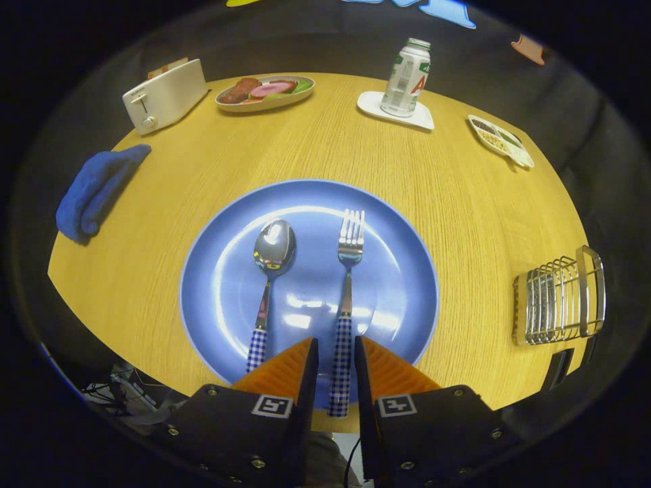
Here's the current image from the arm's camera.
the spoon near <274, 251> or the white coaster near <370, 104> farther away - The white coaster
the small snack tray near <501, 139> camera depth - 31.0 cm
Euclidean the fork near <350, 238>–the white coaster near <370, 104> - 32.9 cm
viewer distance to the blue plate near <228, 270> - 17.8 cm
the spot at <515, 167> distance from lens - 30.1 cm
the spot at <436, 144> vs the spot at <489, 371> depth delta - 15.7 cm
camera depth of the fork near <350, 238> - 20.0 cm
